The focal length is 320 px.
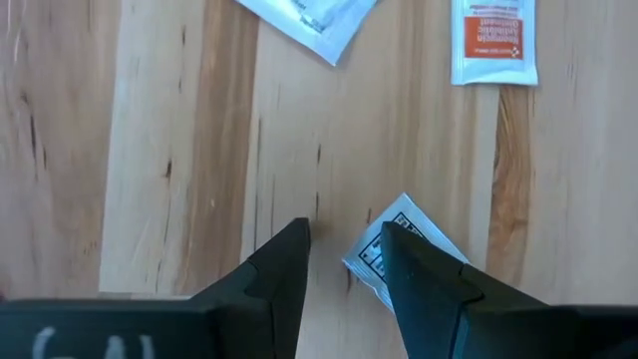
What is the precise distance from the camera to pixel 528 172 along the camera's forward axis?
12.7cm

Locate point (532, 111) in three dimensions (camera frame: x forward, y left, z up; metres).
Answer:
(0.127, -0.084, 0.028)

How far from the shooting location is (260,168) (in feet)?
0.369

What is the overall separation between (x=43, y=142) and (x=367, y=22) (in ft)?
0.383

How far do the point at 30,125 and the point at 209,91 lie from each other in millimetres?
57

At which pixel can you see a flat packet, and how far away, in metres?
(371, 251), 0.117 metres

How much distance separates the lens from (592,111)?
13.1cm

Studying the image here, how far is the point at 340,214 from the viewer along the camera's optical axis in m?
0.116

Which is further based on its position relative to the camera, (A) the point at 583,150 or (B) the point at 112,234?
(A) the point at 583,150

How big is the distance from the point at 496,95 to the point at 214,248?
0.120 m

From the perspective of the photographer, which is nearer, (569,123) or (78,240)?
(78,240)

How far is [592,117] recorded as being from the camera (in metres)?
0.131

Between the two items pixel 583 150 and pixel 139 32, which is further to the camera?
pixel 583 150

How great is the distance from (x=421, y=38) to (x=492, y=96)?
36mm

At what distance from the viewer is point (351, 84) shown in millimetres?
117

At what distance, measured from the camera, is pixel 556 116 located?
0.128 meters

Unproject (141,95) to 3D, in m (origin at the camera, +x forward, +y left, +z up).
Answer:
(0.107, 0.060, 0.029)

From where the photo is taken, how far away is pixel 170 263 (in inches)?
4.25
